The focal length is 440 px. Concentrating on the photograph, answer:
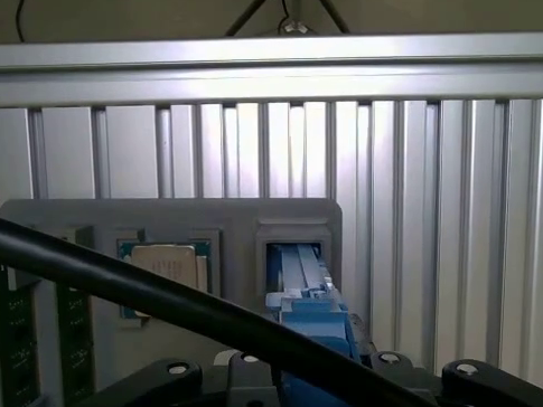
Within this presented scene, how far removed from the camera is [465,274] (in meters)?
0.266

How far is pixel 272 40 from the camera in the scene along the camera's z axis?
26.1 centimetres

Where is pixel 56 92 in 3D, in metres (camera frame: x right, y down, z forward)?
(-0.131, -0.068, 0.268)

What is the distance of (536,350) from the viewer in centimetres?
26.8

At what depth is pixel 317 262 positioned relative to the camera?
195mm

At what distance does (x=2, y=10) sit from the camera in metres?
1.110

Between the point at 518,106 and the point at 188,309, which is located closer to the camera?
the point at 188,309

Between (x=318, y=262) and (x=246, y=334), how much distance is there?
0.400 ft

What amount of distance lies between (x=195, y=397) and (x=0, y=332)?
0.674 ft

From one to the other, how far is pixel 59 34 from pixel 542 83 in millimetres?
1147

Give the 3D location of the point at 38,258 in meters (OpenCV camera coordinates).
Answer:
(-0.037, 0.009, 0.069)

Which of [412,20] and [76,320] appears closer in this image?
[76,320]

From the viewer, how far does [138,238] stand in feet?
0.838

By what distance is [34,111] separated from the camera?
27.2 centimetres

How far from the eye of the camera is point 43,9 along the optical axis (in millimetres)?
1105

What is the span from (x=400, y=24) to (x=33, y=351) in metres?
1.088

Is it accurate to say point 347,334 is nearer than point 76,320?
Yes

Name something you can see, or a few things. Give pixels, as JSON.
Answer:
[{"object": "small square chip", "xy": [168, 268]}]
